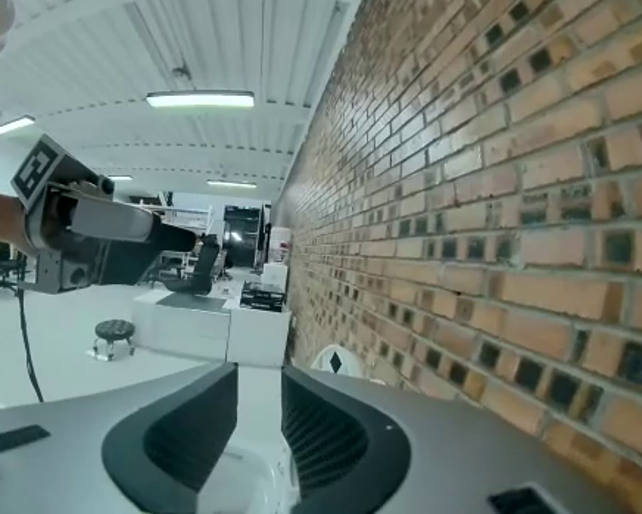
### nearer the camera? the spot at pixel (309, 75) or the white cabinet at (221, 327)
white cabinet at (221, 327)

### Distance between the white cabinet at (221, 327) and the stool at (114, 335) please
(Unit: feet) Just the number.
2.9

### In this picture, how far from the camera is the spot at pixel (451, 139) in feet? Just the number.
1.6

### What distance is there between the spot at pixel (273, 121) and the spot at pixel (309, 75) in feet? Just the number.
3.6

